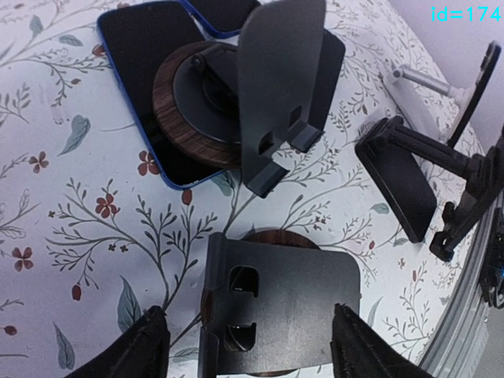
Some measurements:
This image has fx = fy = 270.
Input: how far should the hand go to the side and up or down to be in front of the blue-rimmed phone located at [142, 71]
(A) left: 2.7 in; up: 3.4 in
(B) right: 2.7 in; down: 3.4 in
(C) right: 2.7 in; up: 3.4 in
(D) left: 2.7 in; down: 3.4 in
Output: (A) left: 2.7 in; up: 3.4 in
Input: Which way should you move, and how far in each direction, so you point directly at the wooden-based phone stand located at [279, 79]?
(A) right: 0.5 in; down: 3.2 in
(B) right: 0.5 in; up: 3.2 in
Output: (B) right: 0.5 in; up: 3.2 in
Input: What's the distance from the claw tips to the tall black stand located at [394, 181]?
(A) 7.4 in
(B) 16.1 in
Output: (A) 7.4 in
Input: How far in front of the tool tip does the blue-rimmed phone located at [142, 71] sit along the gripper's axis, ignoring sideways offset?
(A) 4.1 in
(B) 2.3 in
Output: (A) 4.1 in
